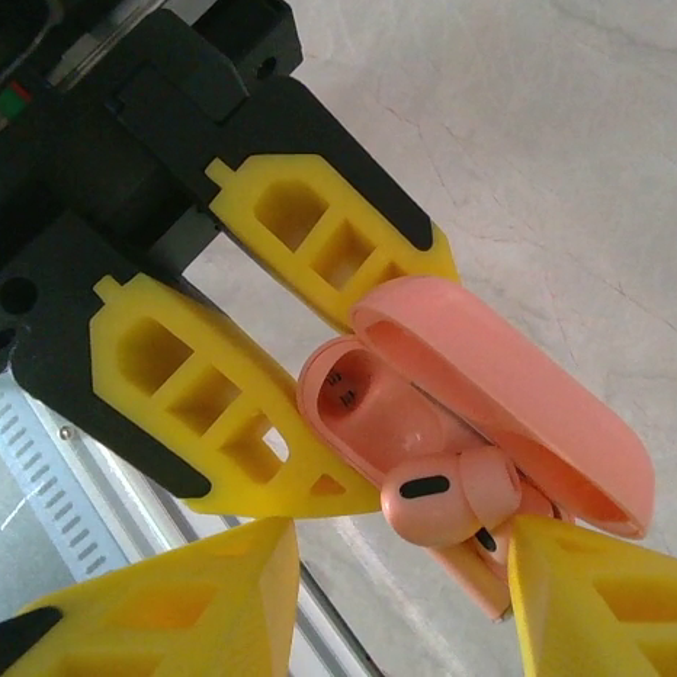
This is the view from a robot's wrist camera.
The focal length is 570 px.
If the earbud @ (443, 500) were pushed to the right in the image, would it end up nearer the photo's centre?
No.
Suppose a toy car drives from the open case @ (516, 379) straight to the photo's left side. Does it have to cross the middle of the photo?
Yes.
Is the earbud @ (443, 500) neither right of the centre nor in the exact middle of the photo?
No.
